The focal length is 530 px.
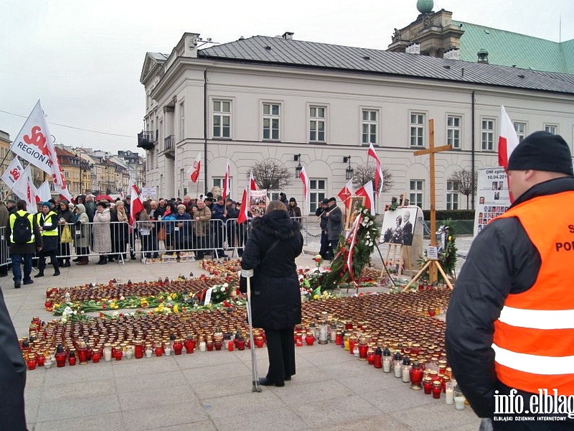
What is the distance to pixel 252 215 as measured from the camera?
759 inches

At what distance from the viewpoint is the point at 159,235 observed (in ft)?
53.9

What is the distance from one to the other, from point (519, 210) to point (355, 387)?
12.0 ft

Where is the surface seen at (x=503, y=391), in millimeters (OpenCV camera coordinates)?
(947, 771, 2307)

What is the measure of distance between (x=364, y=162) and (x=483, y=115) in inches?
434

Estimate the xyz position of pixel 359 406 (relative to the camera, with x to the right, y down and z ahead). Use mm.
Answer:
(679, 1802, 4960)

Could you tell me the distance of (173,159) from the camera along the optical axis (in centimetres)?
3962

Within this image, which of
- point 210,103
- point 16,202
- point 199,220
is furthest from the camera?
point 210,103

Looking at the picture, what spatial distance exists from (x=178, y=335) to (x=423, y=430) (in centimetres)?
392

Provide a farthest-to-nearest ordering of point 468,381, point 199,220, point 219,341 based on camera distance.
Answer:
point 199,220 > point 219,341 > point 468,381

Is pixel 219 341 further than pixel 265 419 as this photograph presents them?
Yes

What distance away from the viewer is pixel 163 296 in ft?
33.9

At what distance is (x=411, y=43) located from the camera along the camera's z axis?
62405 mm

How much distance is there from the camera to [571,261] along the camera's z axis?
2241 millimetres

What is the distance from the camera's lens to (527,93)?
41.0m

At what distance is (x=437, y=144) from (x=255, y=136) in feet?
42.7

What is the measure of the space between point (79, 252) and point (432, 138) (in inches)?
416

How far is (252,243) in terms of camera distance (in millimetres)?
5491

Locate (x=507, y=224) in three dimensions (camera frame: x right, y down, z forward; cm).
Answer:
(97, 4, 232)

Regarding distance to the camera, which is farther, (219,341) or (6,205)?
(6,205)

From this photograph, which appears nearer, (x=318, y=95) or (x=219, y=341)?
(x=219, y=341)

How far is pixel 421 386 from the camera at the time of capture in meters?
5.47

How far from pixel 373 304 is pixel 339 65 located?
2930cm
